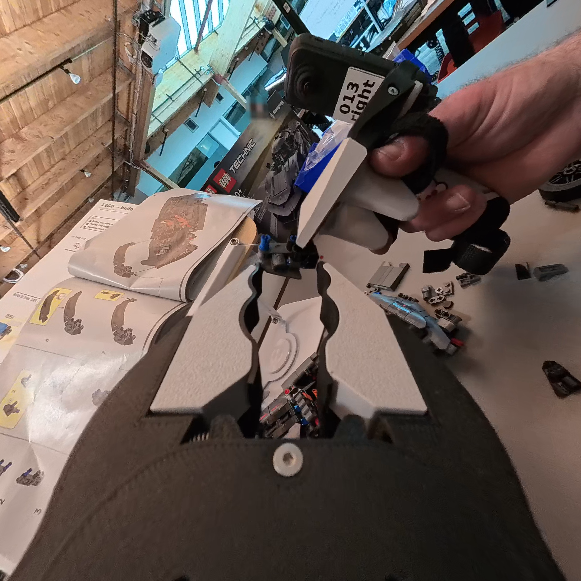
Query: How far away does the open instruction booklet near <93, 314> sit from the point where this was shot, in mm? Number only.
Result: 289
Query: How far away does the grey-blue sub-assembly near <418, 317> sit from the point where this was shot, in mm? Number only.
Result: 218
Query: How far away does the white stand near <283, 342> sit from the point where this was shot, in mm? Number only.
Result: 421
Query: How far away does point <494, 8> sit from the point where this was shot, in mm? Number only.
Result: 1611
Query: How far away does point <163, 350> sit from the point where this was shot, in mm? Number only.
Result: 79
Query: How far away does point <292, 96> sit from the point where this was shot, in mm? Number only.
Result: 207
